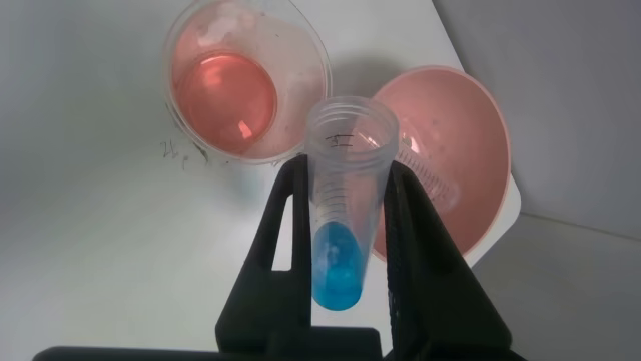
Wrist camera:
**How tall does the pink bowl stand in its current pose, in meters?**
0.071 m

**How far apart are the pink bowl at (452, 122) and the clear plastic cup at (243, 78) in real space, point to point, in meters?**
0.179 m

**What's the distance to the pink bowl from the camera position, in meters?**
0.282 m

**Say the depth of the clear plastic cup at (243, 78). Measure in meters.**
0.248 m

